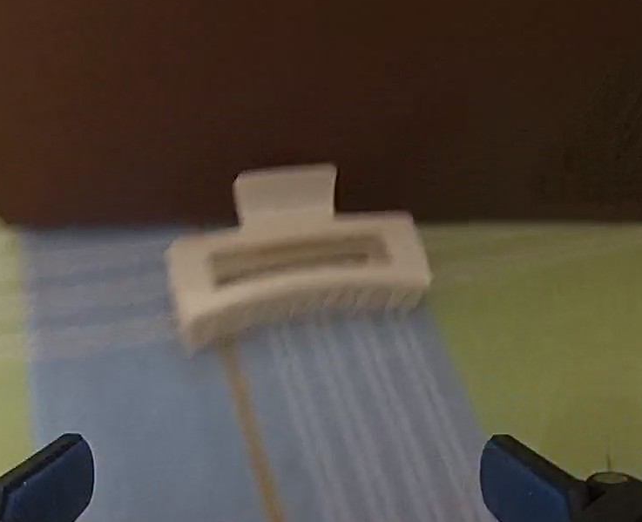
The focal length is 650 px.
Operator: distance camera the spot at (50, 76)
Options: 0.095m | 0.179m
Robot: 0.179m
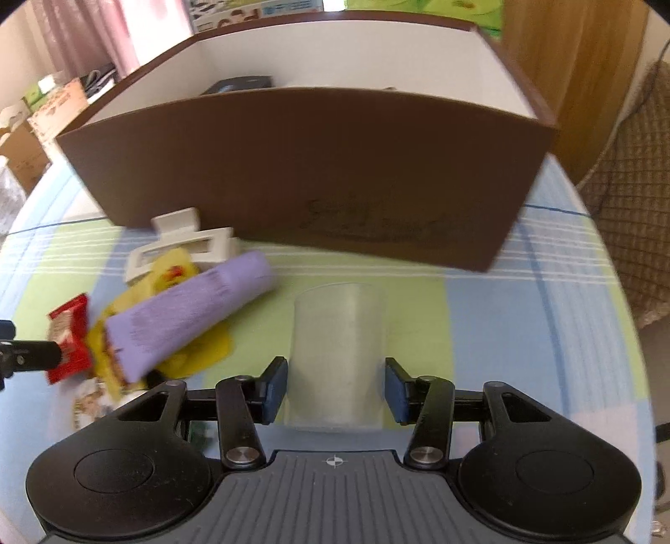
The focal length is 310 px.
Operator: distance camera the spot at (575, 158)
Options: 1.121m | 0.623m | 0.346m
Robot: 0.623m
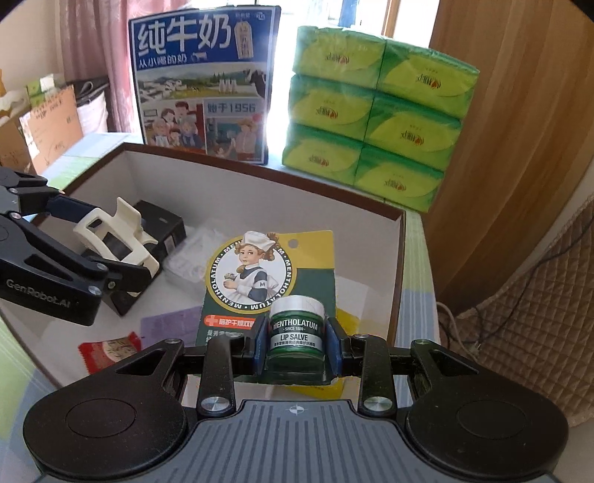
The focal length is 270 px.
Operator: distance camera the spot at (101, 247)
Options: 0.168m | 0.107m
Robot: 0.168m
